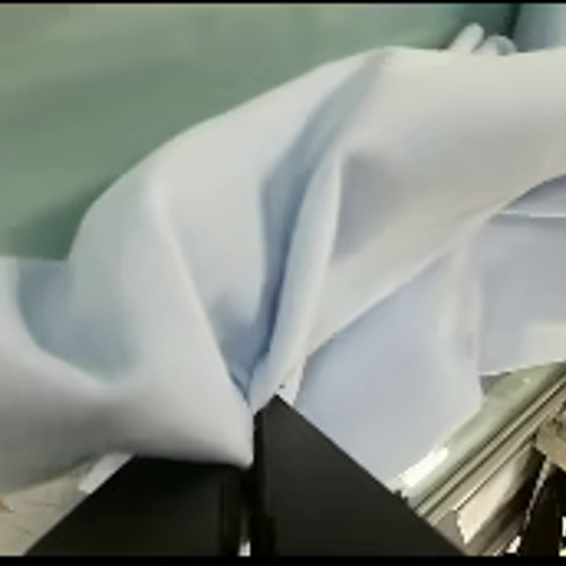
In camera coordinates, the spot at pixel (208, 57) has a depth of 0.194 meters.
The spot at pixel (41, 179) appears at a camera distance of 0.171 meters.
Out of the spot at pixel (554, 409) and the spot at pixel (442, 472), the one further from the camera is the spot at pixel (554, 409).
